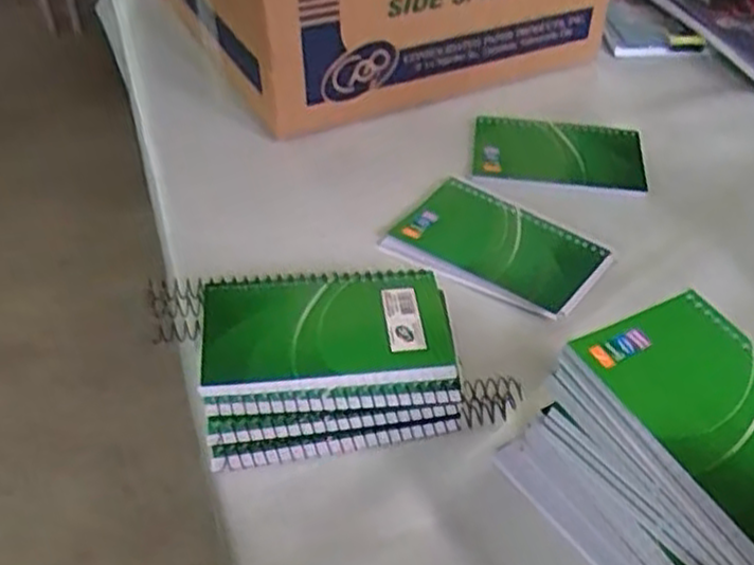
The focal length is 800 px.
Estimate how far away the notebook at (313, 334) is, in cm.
44.0
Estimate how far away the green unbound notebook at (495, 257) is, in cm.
53.3
